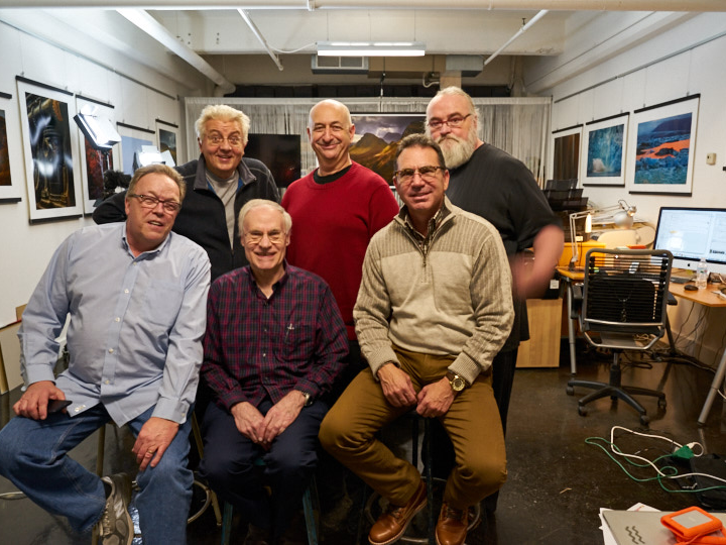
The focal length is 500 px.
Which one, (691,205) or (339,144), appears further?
(691,205)

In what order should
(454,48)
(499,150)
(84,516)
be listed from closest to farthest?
(84,516)
(499,150)
(454,48)

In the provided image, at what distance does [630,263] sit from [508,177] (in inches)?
68.5

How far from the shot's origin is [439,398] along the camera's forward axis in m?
1.76

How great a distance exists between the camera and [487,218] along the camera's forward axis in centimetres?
198

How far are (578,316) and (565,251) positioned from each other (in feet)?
2.20

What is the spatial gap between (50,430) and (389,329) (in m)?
1.23

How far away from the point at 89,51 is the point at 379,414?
4868 mm

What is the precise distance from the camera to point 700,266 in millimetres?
3527

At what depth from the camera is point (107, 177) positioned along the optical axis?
4.31 metres

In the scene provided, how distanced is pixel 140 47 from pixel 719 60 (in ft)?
19.1

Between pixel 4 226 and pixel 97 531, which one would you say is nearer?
pixel 97 531

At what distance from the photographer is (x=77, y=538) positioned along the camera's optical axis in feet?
6.80

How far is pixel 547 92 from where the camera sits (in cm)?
800

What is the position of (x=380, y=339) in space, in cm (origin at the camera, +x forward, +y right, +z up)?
(191, 7, -25)

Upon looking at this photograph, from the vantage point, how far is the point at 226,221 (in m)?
2.26

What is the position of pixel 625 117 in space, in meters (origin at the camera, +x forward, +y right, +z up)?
(5.35, 2.83, 1.67)

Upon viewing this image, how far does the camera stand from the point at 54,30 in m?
4.36

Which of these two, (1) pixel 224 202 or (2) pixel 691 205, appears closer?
(1) pixel 224 202

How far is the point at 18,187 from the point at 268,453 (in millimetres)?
3414

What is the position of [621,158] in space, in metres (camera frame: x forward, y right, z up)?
(5.41, 2.82, 1.24)

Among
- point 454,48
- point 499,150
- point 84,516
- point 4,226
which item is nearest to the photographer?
point 84,516

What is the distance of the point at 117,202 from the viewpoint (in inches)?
89.3
